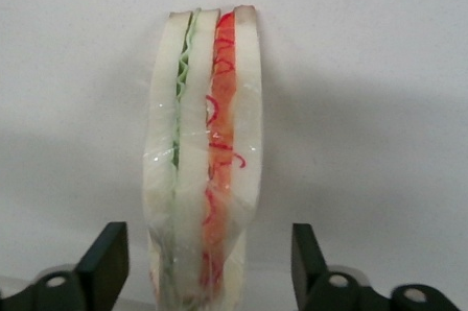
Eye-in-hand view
| the tray at [406, 62] above/below tool axis (wrist cam) | 6.7 cm up |
| fingertips to the tray at [406, 62] along approach axis | 6.8 cm |
| the tray at [406, 62] side relative to gripper (left/right) | Right |
